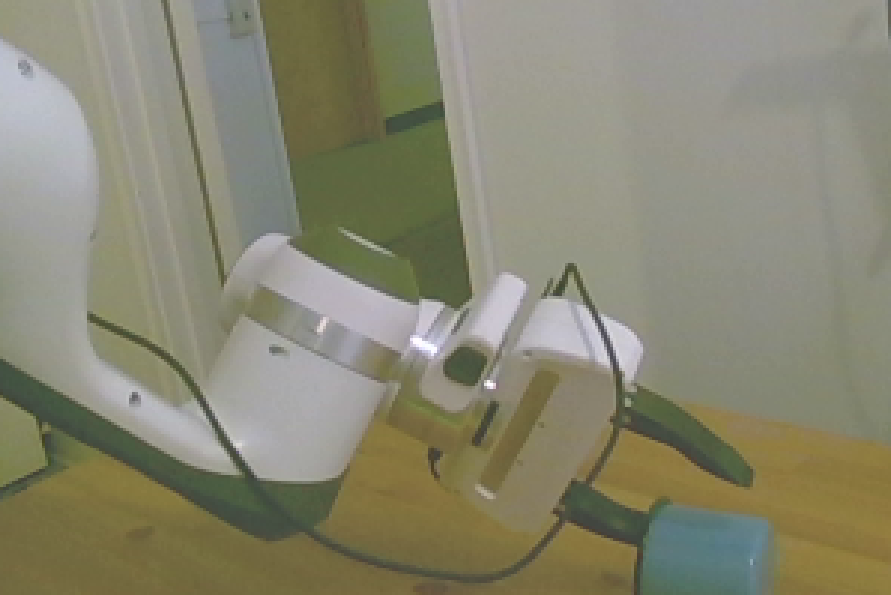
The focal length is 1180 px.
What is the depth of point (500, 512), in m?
0.81
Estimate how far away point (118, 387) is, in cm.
58.1
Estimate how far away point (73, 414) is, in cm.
56.5
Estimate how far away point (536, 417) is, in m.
0.75
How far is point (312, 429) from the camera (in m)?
0.65
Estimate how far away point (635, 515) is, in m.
0.80
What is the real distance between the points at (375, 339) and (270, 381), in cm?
6.1
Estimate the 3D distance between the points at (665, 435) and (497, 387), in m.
0.11
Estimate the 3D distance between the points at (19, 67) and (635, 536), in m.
0.50
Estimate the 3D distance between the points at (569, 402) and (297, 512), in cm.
17.9
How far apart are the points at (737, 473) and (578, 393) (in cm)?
11.3
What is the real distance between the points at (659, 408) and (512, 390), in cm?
9.3
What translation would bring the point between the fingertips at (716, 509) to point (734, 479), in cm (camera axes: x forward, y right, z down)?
-3.8, 0.5, -2.9
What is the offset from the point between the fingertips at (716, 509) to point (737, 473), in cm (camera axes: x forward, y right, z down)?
-3.7, 0.7, -3.2
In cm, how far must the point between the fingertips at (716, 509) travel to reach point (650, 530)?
5.0
